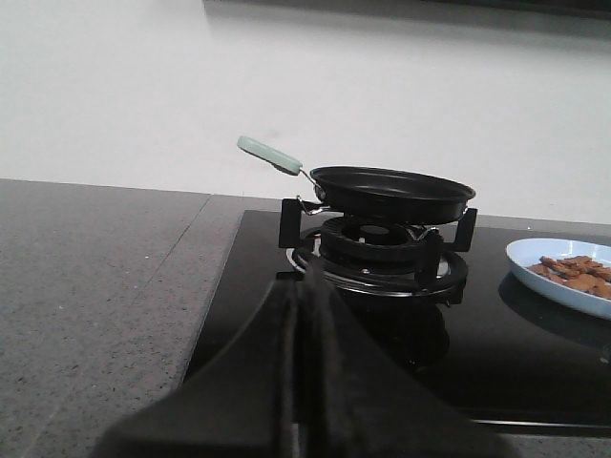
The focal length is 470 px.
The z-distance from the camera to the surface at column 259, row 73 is 0.702m.
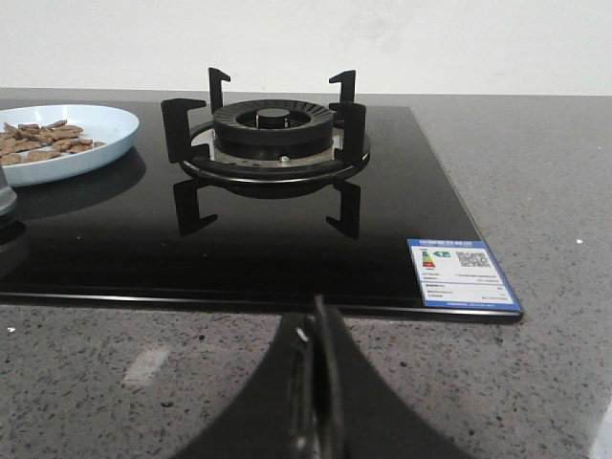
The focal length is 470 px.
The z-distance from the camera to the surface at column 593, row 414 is 0.182m.
